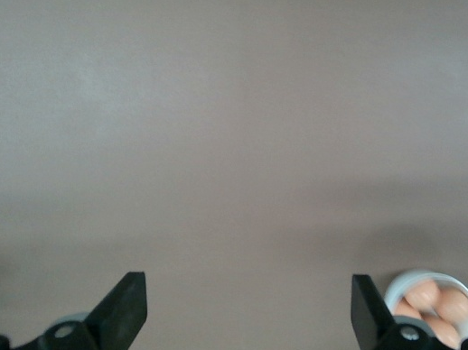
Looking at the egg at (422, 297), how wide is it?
about 4.0 centimetres
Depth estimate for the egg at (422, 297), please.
about 43.3 centimetres
